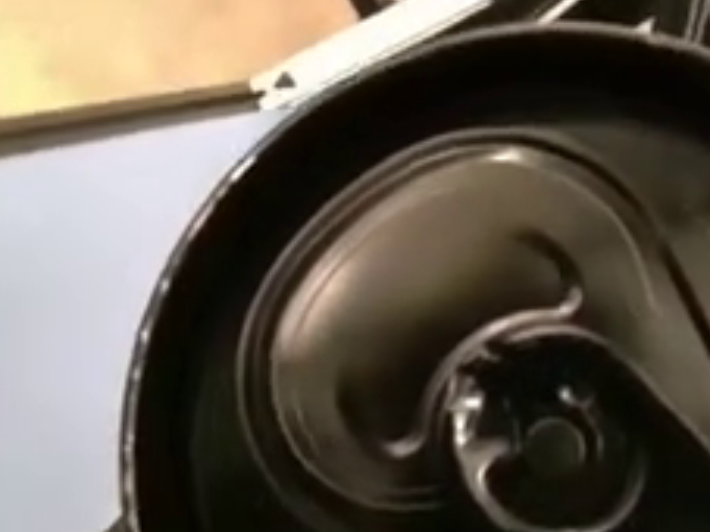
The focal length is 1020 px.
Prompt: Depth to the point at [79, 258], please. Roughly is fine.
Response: The camera is 18 inches from the point at [79, 258].

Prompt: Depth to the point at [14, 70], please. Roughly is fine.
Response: The camera is 58 inches from the point at [14, 70].

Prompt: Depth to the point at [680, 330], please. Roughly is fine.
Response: The camera is 3 inches from the point at [680, 330].

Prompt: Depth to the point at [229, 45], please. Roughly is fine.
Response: The camera is 69 inches from the point at [229, 45].

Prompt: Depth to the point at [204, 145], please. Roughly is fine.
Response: The camera is 20 inches from the point at [204, 145].

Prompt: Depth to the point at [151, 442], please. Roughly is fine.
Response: The camera is 3 inches from the point at [151, 442].

